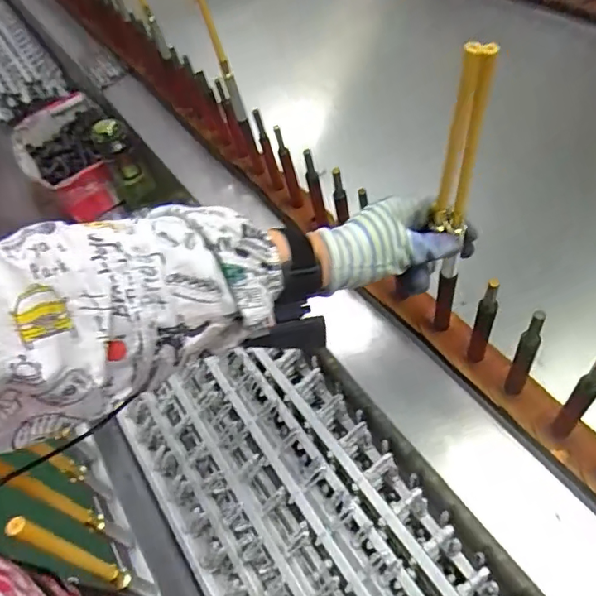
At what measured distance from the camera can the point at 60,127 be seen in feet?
4.048

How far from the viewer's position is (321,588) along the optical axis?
0.538 m

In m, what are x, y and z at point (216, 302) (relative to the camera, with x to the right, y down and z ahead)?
(-0.054, 0.003, 0.337)

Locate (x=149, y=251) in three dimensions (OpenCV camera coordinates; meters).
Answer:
(-0.093, -0.029, 0.319)

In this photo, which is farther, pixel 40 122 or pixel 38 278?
pixel 40 122

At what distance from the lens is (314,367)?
25.59 inches

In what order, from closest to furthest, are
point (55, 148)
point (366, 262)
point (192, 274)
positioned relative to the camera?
point (192, 274), point (366, 262), point (55, 148)

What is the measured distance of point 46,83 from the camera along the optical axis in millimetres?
1403

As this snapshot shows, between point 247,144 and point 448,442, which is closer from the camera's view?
point 247,144

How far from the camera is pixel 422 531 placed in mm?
553

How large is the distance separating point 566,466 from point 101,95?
1.135 meters

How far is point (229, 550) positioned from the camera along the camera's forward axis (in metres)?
0.578

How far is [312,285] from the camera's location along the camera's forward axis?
0.398 m

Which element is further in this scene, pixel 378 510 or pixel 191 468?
pixel 191 468

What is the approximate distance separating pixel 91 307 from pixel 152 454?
44.3 centimetres

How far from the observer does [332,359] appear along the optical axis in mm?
646

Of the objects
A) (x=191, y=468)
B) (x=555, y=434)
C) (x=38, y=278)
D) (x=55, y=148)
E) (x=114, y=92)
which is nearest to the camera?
(x=38, y=278)

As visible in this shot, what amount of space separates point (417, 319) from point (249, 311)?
11.10 inches

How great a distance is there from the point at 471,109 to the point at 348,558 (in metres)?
0.454

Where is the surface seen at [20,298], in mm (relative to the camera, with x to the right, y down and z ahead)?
(-148, 0, 271)

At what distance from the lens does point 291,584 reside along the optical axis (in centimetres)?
53.8

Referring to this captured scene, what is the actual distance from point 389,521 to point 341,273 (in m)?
0.297

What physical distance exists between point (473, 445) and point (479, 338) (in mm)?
688
